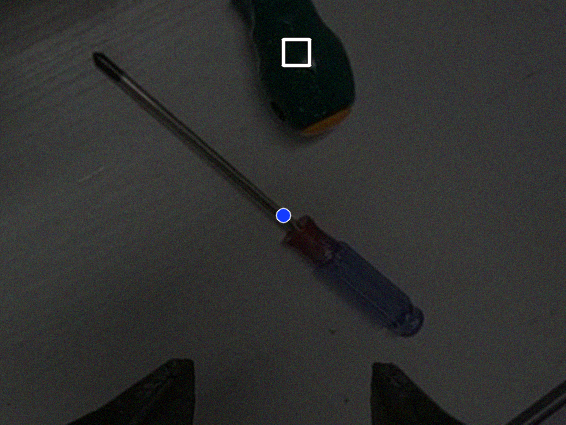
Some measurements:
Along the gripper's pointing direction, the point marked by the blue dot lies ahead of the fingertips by 4.4 inches.
